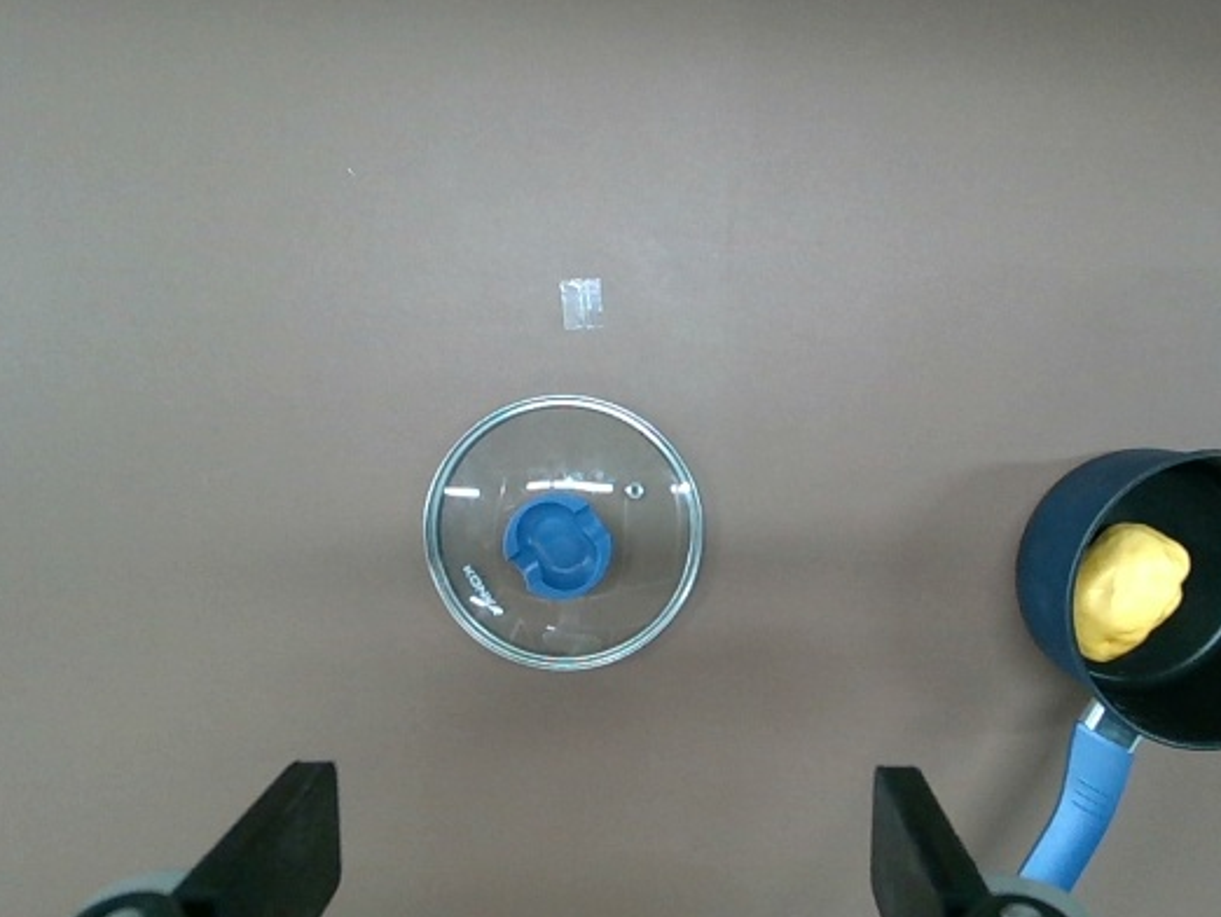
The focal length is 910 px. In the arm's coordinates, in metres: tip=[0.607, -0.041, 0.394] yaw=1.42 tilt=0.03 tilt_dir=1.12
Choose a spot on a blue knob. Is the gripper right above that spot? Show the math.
Blue knob: pixel (557, 541)
Spot straight below the gripper: (630, 478)
Gap right in the picture ~ -0.041 m
Gap up in the picture ~ -0.029 m
Picture right, in the arm's axes = (cos(yaw), sin(yaw)) = (cos(1.42), sin(1.42)) = (0.150, 0.989)
Picture up, in the arm's axes = (-sin(yaw), cos(yaw)) = (-0.989, 0.150)
Move = gap right * picture right + gap up * picture up = -0.041 * (0.150, 0.989) + (-0.029) * (-0.989, 0.150) = (0.023, -0.045) m
New position = tip + move = (0.607, -0.041) + (0.023, -0.045) = (0.630, -0.086) m
Length of the move = sqrt(0.023**2 + (-0.045)**2) = 0.051 m
Lined up (within 0.02 m)? 0.051 >= 0.02, so no
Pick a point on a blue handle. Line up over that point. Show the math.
Blue handle: pixel (1098, 763)
Spot straight below the gripper: (630, 478)
Gap right in the picture ~ 0.259 m
Gap up in the picture ~ -0.157 m
Picture right, in the arm's axes = (cos(yaw), sin(yaw)) = (cos(1.42), sin(1.42)) = (0.150, 0.989)
Picture up, in the arm's axes = (-sin(yaw), cos(yaw)) = (-0.989, 0.150)
Move = gap right * picture right + gap up * picture up = 0.259 * (0.150, 0.989) + (-0.157) * (-0.989, 0.150) = (0.194, 0.233) m
New position = tip + move = (0.607, -0.041) + (0.194, 0.233) = (0.801, 0.192) m
Length of the move = sqrt(0.194**2 + 0.233**2) = 0.303 m
Already lined up (within 0.02 m)? 0.303 >= 0.02, so no
